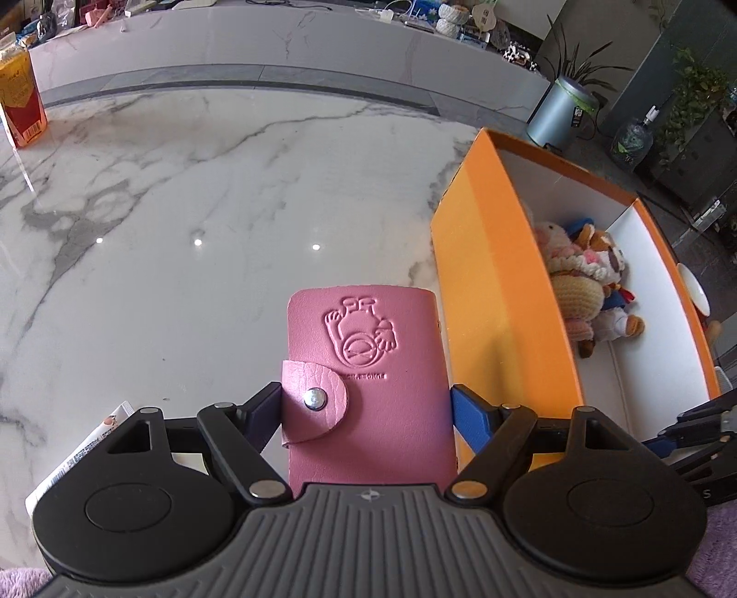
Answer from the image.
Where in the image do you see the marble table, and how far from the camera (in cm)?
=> (184,207), 25 centimeters
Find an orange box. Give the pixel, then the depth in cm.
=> (498,295), 19 centimeters
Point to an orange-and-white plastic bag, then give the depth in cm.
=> I can't see the orange-and-white plastic bag here.
